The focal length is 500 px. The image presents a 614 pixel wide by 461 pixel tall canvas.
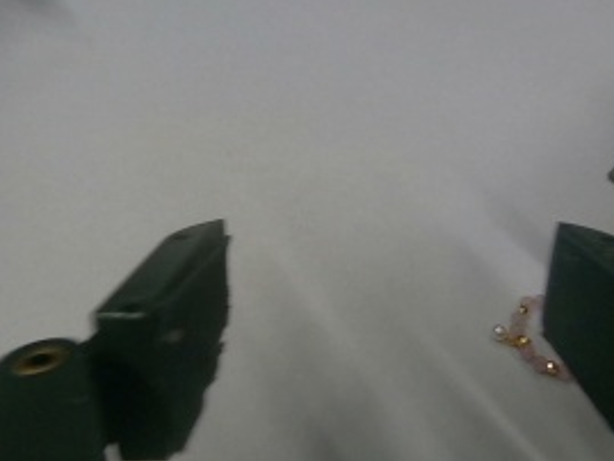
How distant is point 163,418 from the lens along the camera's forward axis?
2.67 inches

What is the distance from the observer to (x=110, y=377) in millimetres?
67

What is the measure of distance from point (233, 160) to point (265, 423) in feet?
0.343

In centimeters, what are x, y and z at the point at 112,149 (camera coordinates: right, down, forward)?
(-7.9, -3.3, 20.7)

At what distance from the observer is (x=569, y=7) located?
270 millimetres

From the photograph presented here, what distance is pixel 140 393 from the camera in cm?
6.7

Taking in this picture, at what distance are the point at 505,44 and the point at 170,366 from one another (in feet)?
0.804

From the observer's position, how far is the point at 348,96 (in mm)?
225

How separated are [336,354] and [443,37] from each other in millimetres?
184

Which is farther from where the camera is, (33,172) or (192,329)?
(33,172)

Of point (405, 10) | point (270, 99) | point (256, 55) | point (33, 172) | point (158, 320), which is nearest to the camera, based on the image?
point (158, 320)

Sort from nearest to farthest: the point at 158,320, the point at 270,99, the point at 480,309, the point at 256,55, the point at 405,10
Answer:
1. the point at 158,320
2. the point at 480,309
3. the point at 270,99
4. the point at 256,55
5. the point at 405,10

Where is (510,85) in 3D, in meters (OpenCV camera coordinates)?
(0.096, -0.069, 0.228)

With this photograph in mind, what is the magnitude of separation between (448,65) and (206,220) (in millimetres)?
142

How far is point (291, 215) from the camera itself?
7.19 inches

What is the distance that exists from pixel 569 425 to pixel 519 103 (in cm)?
14.3

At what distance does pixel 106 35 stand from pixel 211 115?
0.089 meters

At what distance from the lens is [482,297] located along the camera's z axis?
159mm

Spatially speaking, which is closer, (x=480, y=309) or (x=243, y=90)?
(x=480, y=309)

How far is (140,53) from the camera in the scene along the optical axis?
249mm

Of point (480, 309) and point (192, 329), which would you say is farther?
point (480, 309)

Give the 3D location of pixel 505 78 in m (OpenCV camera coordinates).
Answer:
(0.095, -0.073, 0.232)

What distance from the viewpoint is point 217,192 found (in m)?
0.191
